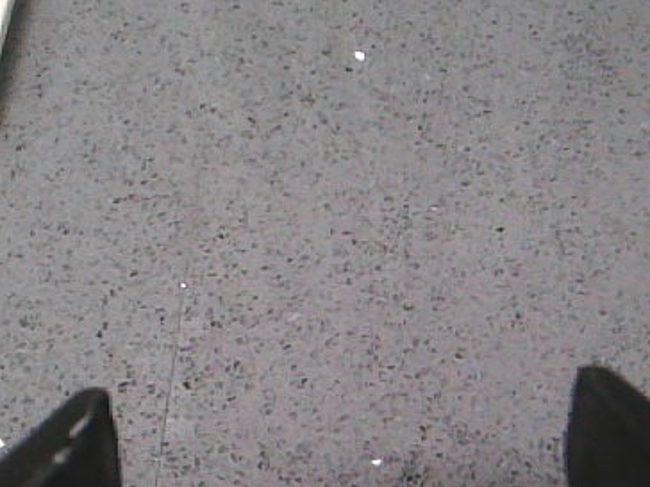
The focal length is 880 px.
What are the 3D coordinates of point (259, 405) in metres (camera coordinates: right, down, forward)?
(-0.022, 0.056, 0.305)

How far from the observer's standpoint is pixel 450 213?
34.1 centimetres

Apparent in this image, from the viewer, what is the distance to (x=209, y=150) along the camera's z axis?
360mm

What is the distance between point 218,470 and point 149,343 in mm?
53

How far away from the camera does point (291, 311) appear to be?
1.058ft

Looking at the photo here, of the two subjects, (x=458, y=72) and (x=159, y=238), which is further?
(x=458, y=72)

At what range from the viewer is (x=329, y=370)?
31.1 cm

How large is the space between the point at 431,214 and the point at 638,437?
0.250m

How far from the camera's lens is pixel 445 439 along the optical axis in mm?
297

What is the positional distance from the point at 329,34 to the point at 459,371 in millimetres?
167

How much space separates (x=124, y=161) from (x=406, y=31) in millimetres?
137

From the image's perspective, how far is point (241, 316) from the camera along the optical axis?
32.2 centimetres

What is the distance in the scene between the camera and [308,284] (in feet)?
1.075

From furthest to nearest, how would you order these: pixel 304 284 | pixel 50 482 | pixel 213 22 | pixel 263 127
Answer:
pixel 213 22
pixel 263 127
pixel 304 284
pixel 50 482

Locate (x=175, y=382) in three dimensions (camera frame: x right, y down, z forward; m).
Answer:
(-0.052, 0.048, 0.310)

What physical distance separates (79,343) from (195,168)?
8.3 centimetres

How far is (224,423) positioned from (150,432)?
2.5 centimetres

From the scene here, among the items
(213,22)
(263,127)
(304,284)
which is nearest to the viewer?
(304,284)

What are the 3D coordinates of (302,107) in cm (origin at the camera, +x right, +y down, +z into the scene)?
(-0.9, -5.7, 36.9)

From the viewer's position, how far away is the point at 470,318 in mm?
319

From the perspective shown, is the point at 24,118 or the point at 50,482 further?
the point at 24,118

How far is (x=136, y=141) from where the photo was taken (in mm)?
363

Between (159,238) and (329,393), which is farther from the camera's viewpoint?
(159,238)
